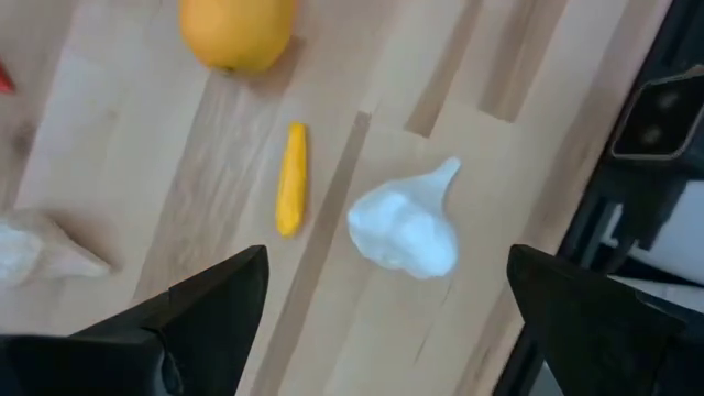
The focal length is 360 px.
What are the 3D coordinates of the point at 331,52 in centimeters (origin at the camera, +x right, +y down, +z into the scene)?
(-1.4, -8.7, 20.6)

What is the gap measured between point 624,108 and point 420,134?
0.387 feet

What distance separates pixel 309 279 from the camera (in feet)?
0.718

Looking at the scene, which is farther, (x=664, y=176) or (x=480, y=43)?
(x=480, y=43)

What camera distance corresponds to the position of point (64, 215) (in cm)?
21.9

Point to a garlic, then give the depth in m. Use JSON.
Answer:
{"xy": [406, 227], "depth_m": 0.161}

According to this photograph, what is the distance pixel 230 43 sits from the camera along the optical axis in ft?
0.535

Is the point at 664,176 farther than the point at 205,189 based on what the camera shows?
No

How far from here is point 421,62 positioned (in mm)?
205

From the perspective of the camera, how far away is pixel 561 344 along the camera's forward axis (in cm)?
8.3

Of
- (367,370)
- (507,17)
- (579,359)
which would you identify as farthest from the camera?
(367,370)

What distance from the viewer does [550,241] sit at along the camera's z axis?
0.696 feet

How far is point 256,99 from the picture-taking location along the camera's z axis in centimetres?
21.0

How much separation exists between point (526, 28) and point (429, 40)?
5.5 cm

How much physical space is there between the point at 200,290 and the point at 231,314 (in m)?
0.011

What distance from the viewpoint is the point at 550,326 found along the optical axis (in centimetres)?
8.7

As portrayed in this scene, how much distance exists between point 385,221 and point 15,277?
20.2 cm

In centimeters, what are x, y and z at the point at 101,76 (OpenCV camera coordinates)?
(-15.2, -7.5, 21.1)
